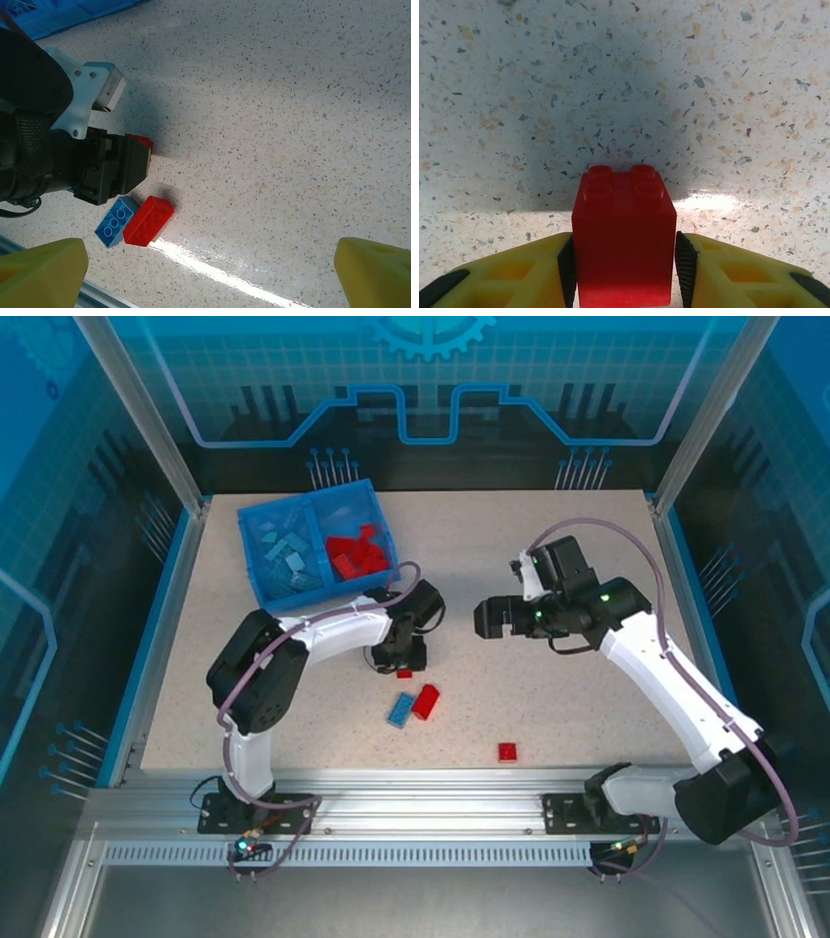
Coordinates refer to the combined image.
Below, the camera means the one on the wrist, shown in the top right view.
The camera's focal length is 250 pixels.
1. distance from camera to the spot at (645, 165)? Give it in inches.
I'd say 3.9 inches.
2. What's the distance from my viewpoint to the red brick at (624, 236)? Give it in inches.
The camera is 3.0 inches from the red brick at (624, 236).
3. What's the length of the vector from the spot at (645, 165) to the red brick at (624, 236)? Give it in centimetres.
Straight line: 3.3 centimetres.
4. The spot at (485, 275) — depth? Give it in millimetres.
Estimated at 60 millimetres.
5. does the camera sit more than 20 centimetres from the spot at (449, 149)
No
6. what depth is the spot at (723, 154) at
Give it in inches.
Close to 4.0 inches.
